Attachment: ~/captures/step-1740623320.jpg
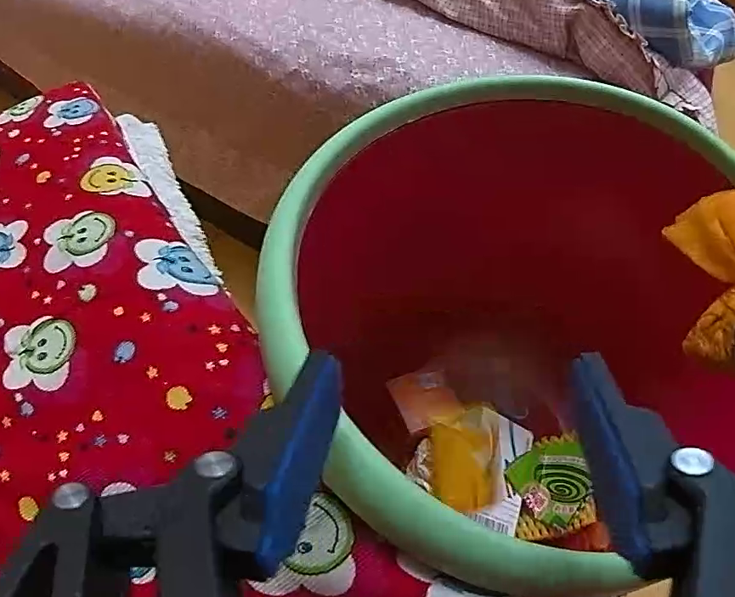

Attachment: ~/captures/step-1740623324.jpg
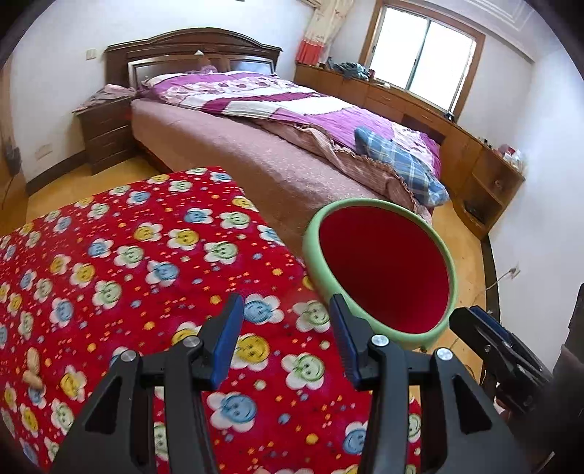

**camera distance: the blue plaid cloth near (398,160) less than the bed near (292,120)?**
yes

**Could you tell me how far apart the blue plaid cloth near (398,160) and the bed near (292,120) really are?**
44 centimetres

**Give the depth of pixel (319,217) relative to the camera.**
29 centimetres

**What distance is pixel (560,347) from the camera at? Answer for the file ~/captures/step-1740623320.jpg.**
39 centimetres

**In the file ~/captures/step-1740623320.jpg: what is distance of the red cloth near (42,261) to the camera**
21 centimetres

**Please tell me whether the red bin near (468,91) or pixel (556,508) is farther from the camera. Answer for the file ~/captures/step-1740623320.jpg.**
pixel (556,508)

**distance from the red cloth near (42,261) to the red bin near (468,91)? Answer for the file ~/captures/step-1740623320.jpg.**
22 centimetres

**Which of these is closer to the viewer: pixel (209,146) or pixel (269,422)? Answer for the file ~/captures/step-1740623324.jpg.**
pixel (269,422)

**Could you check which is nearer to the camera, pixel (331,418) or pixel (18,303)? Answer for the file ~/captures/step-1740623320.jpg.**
pixel (331,418)

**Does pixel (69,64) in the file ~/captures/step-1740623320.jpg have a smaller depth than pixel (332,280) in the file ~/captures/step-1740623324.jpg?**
no

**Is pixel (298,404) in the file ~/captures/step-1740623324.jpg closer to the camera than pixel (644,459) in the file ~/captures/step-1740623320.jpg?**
no

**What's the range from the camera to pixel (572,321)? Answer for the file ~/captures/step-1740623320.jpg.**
36 centimetres

